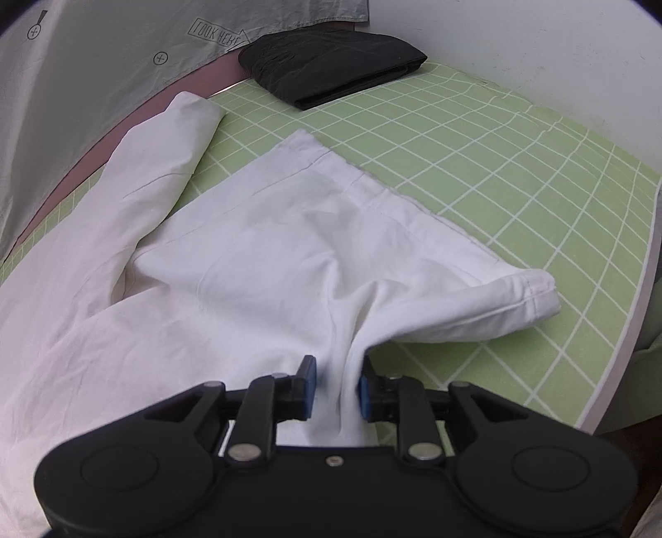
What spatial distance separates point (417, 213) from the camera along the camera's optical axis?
0.739 feet

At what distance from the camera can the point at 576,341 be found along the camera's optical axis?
0.161 m

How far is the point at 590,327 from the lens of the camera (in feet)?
0.537

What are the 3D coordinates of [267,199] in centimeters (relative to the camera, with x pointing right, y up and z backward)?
(-5.7, 7.2, -24.6)

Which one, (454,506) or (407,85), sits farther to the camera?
(407,85)

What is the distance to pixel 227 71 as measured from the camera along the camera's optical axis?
470 millimetres

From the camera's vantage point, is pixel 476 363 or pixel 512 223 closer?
pixel 476 363

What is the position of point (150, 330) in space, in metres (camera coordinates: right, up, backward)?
(-0.135, -0.032, -0.193)

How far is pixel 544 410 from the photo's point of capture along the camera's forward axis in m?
0.144

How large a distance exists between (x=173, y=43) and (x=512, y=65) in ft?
1.902

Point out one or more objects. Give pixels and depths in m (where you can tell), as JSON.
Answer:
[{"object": "white trousers", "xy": [256, 248]}, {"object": "green grid mat", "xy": [518, 186], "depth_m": 0.241}, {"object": "folded black garment", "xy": [331, 63], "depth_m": 0.378}]

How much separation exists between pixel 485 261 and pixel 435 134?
195 millimetres

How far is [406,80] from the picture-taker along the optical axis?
393 mm

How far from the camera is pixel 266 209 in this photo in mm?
238

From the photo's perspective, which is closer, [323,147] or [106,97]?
[323,147]

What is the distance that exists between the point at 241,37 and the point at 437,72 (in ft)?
1.259

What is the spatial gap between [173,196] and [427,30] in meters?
0.504

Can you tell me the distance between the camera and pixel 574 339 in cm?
16.2
